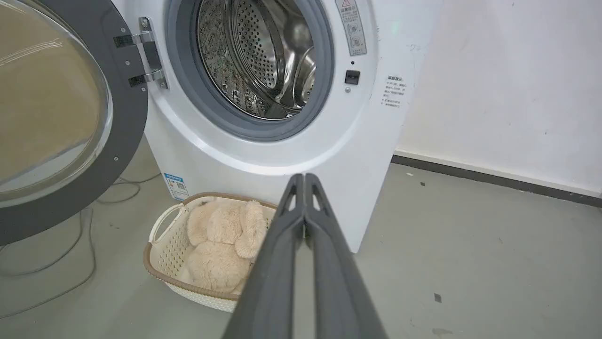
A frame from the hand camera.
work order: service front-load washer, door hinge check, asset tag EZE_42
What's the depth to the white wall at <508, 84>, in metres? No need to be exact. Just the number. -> 0.70
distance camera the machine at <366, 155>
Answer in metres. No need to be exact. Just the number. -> 0.43
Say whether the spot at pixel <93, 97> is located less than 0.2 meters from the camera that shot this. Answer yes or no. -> no
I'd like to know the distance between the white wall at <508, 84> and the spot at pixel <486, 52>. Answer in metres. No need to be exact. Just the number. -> 0.13
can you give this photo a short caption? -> robot gripper facing an open front-load washer
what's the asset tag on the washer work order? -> the asset tag is EZE_42.
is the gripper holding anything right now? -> no, it looks empty
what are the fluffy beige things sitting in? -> a cream basket with brown trim
